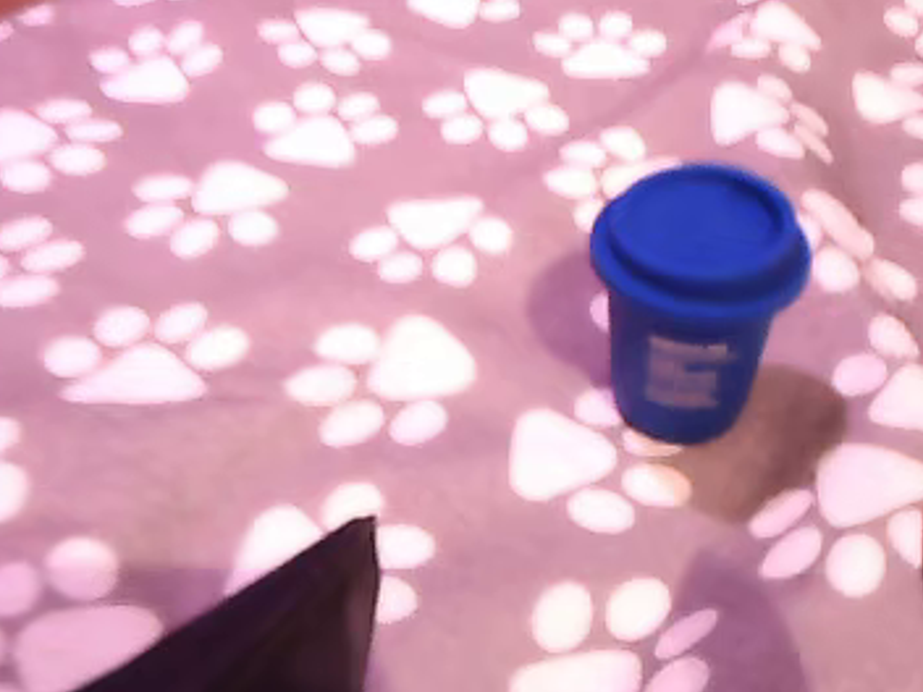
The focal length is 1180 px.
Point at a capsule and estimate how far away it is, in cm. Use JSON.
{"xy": [696, 297], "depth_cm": 18.2}
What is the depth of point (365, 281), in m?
0.236
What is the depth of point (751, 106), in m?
0.273
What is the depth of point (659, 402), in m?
0.201
